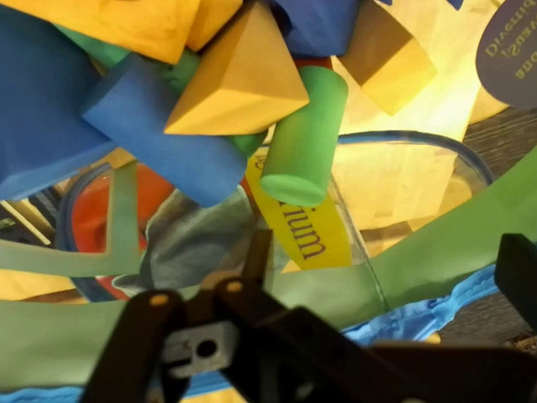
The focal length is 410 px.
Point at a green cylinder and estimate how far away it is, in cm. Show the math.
Location: (302, 149)
Edge pixels: (290, 204), (319, 66)
Apparent size = √((319 − 290)² + (204 − 66)²) = 141 px
Real size ≈ 8.2 cm
Distance from the camera = focal length × real size / apparent size = 410 × 8.2 / 141 = 23.8 cm
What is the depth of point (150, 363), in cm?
8.5
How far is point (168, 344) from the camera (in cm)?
9.7
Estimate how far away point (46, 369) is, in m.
0.15
